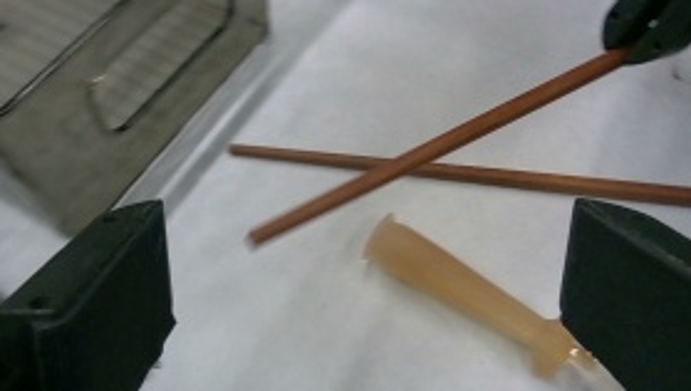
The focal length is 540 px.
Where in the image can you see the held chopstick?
[444, 139]

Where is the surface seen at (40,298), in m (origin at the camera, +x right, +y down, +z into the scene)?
(-0.038, 0.013, 0.065)

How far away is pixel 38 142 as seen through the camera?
172 mm

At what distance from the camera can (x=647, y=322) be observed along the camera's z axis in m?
0.081

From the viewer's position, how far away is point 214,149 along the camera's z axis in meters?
0.244

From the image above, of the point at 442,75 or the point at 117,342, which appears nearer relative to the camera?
the point at 117,342

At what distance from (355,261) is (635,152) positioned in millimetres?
140

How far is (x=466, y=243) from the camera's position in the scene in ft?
0.727

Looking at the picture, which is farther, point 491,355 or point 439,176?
point 439,176

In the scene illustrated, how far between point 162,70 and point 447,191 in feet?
0.500

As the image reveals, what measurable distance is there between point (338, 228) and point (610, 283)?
5.65 inches

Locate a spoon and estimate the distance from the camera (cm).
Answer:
(454, 283), 19.9 cm

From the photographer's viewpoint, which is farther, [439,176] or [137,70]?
[137,70]

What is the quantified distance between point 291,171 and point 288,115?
0.108 ft

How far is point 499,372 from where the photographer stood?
0.194 m

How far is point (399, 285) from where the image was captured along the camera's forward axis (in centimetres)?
21.1

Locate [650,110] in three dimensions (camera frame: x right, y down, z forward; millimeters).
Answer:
(146, -41, 263)

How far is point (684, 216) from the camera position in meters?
0.231

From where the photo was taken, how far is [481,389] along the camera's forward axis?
0.191 m
